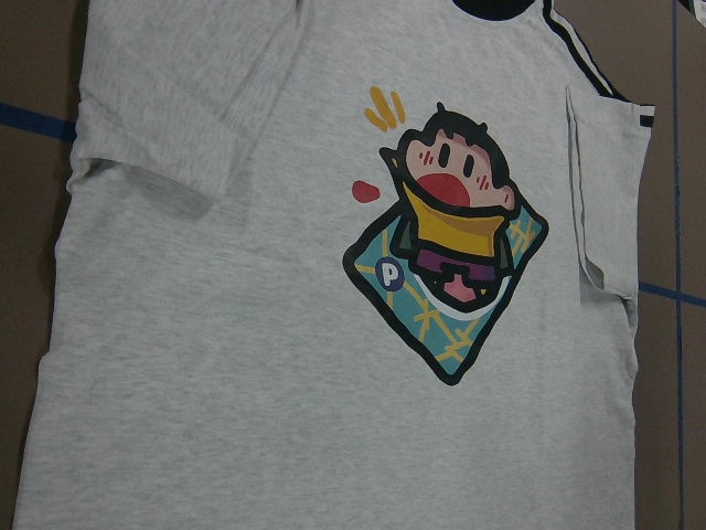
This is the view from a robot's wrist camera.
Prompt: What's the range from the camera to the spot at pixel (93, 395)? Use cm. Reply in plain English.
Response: 25.6 centimeters, roughly.

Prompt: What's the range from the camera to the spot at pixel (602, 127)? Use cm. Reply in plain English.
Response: 53.3 centimeters, roughly.

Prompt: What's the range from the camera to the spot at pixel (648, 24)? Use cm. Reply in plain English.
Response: 63.1 centimeters, roughly.

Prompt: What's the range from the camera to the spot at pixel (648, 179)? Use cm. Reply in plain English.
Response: 59.3 centimeters, roughly.

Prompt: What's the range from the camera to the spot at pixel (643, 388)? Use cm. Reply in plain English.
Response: 54.7 centimeters, roughly.

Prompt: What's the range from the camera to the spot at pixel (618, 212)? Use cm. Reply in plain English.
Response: 53.8 centimeters, roughly.

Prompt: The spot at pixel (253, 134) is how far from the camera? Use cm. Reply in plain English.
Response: The depth is 30.8 centimeters.

